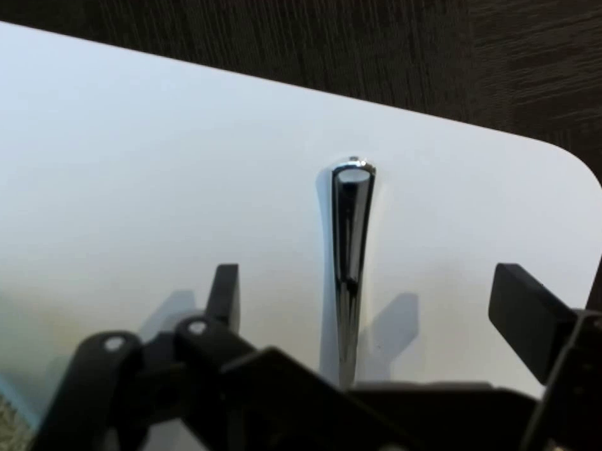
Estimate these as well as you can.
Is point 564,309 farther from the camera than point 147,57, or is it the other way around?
point 147,57
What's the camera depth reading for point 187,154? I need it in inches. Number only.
6.8
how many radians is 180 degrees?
180 degrees is pi radians, about 3.14.
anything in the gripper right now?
Doesn't look like it, jaws are open
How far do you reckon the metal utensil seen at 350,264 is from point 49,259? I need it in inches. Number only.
4.5
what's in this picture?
A shiny metal handle-like object lies on a white surface with a rounded corner, above a dark wood-look surface, with black gripper jaws open in the foreground.
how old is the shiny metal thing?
Can't tell from the photo
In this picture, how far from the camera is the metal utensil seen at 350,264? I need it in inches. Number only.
7.1
